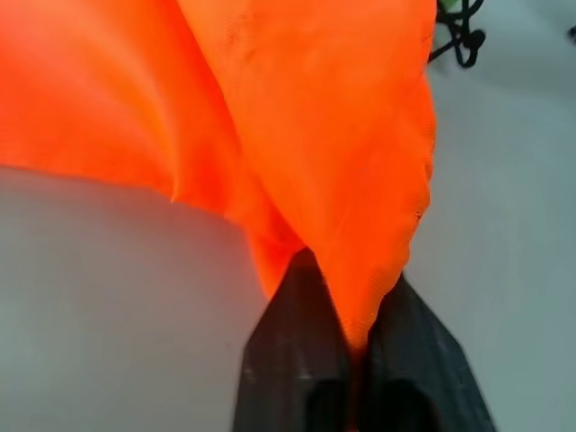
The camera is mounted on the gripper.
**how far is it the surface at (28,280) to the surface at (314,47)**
0.079 meters

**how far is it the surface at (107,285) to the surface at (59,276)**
0.011 meters

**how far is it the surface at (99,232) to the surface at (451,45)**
0.149 meters

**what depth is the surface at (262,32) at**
0.088 meters

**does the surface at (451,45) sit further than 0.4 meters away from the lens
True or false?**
False

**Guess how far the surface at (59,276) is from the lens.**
0.098 meters

